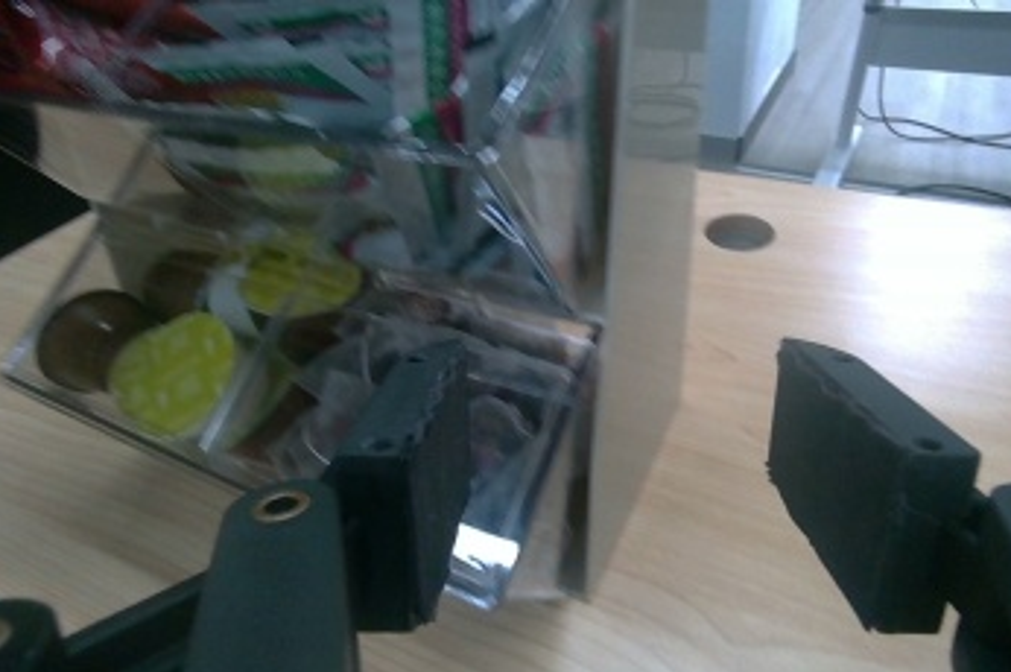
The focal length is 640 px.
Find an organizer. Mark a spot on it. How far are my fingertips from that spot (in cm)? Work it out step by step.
Where the fingertips would meet: at (618, 386), depth ≈ 11.2 cm
Organizer: at (331, 229), depth ≈ 22.7 cm
Forward = object depth − fingertip depth = 22.7 − 11.2 = 11.5 cm
Right of the fingertips ≈ -9.4 cm
Down from the fingertips ≈ -5.0 cm
Straight-line distance = √(forward² + right² + down²) = √(11.5² + (-9.4)² + (-5.0)²) = 15.7 cm
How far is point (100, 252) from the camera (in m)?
0.30
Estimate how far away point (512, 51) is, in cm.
14.6
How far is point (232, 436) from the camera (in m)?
0.24
